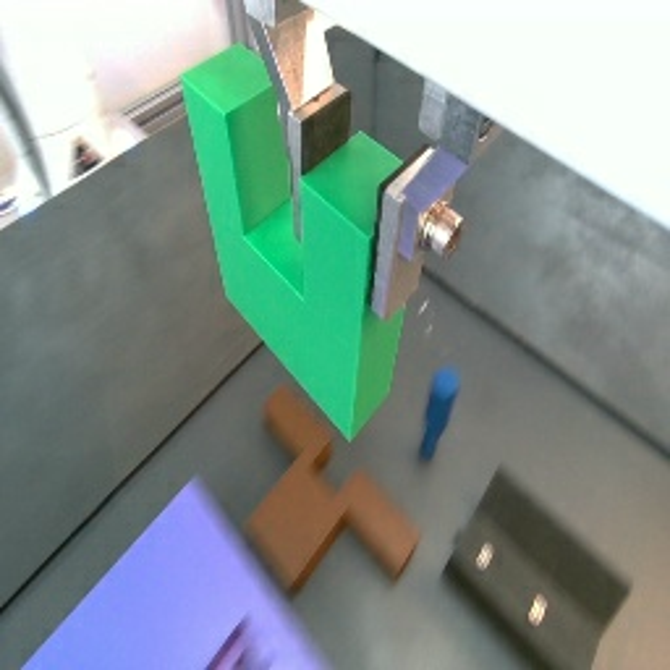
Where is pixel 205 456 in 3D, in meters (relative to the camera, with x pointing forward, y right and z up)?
(0.429, -0.128, -0.094)

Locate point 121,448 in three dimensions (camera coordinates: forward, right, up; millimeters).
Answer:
(411, -207, -84)

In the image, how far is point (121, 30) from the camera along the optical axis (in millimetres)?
822

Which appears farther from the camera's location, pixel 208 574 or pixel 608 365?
pixel 608 365

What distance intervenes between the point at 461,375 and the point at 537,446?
9.6cm

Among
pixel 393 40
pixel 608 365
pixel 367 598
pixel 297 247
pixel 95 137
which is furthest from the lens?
pixel 95 137

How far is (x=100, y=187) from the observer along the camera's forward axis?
0.39 meters

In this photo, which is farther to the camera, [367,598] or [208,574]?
[367,598]

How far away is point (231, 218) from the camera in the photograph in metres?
0.20

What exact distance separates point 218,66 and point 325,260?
86mm

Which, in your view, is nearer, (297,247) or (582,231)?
(297,247)

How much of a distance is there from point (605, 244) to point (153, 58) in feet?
2.92

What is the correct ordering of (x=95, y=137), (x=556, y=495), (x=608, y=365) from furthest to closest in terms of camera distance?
(x=95, y=137) → (x=608, y=365) → (x=556, y=495)

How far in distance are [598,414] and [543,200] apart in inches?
7.55

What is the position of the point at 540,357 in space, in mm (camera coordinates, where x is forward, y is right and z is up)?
(478, 250, -17)

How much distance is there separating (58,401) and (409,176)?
1.272 feet

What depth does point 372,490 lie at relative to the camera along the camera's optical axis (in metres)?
0.38

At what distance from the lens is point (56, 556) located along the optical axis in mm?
382

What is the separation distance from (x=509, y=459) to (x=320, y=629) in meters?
0.23

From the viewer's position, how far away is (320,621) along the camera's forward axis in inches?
13.88

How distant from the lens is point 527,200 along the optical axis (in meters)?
0.48

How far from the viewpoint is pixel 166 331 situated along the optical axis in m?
0.43

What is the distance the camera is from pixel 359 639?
34.5 cm
